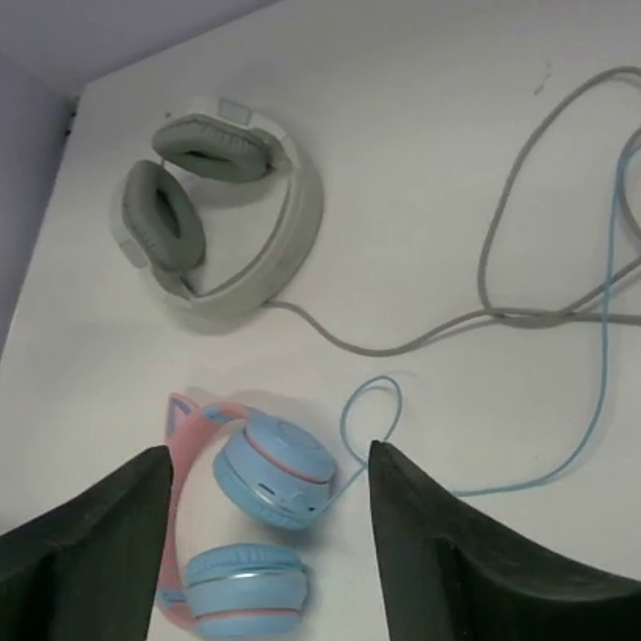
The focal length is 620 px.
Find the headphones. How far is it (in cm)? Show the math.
Position in the image: (242, 590)
Edges: (243, 637), (255, 410)
Apparent size = √((255 − 243)² + (637 − 410)²) = 227 px
Real size ≈ 14.8 cm
Depth = focal length × real size / apparent size = 620 × 14.8 / 227 = 40.4 cm
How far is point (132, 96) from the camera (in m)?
0.780
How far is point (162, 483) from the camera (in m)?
0.136
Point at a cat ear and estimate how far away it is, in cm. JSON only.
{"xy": [182, 406], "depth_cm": 52.7}
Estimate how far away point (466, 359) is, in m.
0.414
